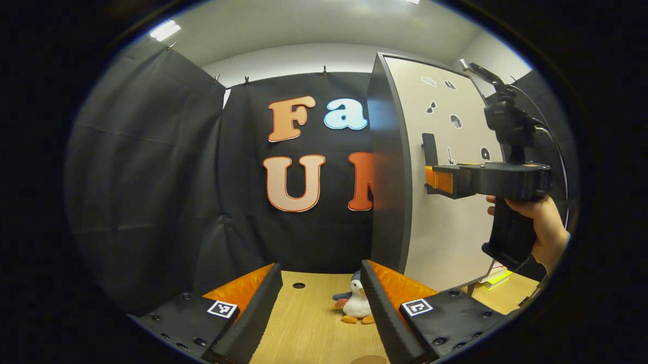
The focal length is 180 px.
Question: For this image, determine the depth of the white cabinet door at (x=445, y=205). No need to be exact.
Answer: 345 millimetres

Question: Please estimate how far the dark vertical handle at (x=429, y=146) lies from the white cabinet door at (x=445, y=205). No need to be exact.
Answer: 168 millimetres

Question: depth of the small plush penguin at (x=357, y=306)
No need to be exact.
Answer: 396 millimetres

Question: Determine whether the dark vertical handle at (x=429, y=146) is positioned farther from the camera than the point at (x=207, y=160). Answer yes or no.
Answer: no

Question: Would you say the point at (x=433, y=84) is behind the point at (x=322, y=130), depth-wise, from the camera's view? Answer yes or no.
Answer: no

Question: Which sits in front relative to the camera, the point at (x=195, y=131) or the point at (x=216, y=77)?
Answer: the point at (x=195, y=131)

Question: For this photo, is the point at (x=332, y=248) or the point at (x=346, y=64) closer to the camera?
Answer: the point at (x=332, y=248)

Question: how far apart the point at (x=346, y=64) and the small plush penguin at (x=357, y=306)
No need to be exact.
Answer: 1478 millimetres

